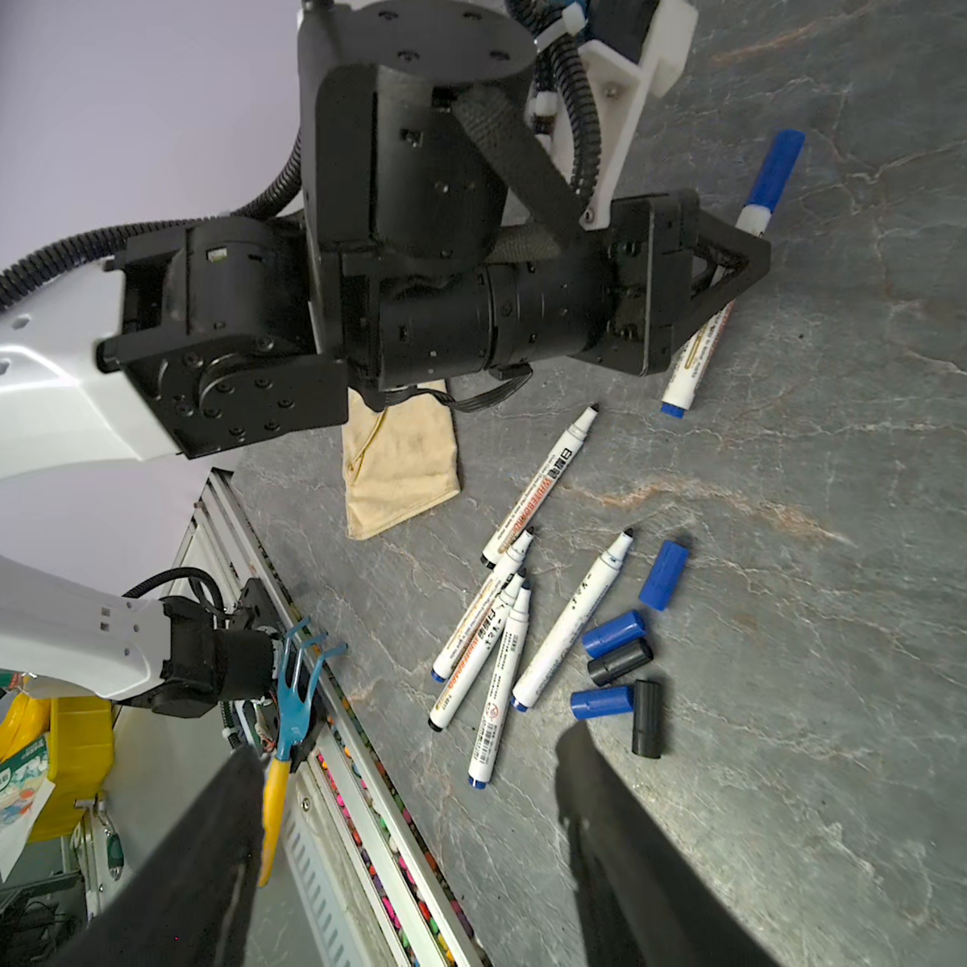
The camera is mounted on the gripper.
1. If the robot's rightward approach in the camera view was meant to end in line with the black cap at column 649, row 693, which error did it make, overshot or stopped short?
stopped short
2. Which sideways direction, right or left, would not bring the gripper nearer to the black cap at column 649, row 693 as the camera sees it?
left
